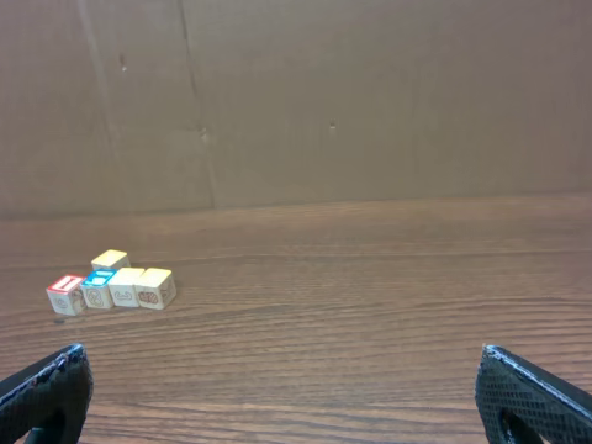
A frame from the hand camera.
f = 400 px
[INFO] depth at the cardboard wall at [384, 99] (centimeters): 55.8
[INFO] the wooden counter at [408, 313] camera range (centimeters): 38.4
[INFO] depth to the yellow cube at [110, 260] (centimeters): 45.5
